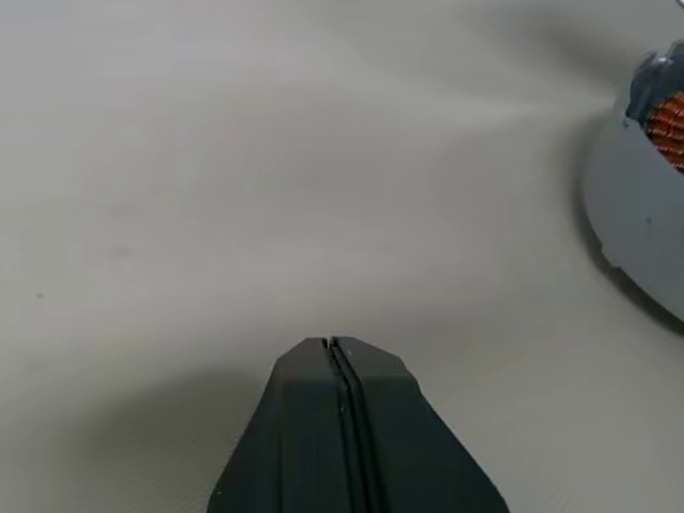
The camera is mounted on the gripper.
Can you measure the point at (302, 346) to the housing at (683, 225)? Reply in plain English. Estimated: 7.5 cm.
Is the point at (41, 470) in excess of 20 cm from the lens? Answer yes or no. No.
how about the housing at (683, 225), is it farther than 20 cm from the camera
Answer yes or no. No.
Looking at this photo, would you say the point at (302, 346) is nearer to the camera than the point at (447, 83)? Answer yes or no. Yes.
